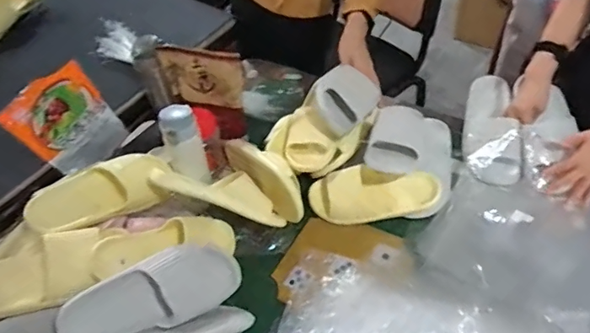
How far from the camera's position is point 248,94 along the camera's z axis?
113.5 centimetres

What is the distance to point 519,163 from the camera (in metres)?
0.929

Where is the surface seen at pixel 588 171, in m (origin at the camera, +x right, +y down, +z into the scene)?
(0.530, 0.009, 0.857)

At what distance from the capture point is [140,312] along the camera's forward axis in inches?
28.44

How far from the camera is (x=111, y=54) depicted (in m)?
1.142

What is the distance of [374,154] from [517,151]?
0.287 metres

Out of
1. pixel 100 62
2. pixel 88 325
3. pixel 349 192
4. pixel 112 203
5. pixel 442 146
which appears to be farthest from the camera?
pixel 100 62

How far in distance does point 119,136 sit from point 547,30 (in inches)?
34.24

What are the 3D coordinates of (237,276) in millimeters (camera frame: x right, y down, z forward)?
(-92, 176, 770)

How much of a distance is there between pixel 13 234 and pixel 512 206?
0.880m

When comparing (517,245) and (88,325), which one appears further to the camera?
(517,245)

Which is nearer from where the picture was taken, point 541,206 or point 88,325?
point 88,325

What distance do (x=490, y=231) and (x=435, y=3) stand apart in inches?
34.72

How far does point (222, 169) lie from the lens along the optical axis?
39.23 inches

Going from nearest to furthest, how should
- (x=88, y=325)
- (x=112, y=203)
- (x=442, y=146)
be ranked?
(x=88, y=325)
(x=112, y=203)
(x=442, y=146)

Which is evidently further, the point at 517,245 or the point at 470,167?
the point at 470,167

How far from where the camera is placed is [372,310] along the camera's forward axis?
0.757 meters

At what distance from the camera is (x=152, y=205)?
86.8 cm

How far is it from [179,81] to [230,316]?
0.467 metres

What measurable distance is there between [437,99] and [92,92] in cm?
166.7

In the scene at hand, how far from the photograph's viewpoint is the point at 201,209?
2.976 ft

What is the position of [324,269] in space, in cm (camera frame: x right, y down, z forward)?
(5.0, 17.7, 82.5)

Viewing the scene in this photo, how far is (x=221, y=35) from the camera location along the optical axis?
3.989 ft
